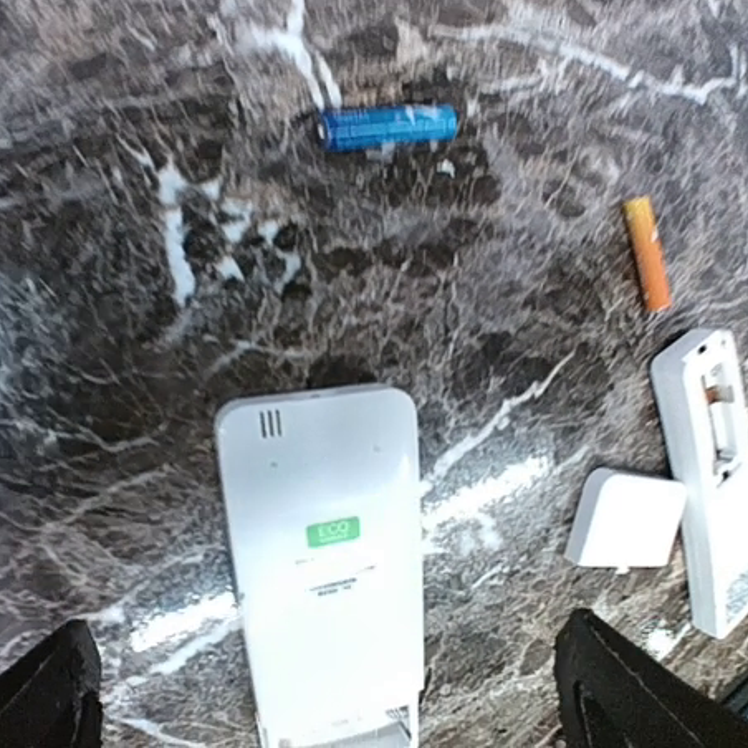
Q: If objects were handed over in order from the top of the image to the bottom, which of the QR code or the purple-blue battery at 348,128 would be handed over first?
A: the purple-blue battery
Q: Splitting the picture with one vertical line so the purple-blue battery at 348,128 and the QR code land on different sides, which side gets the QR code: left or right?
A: right
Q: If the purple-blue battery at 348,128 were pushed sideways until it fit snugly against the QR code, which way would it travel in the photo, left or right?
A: right
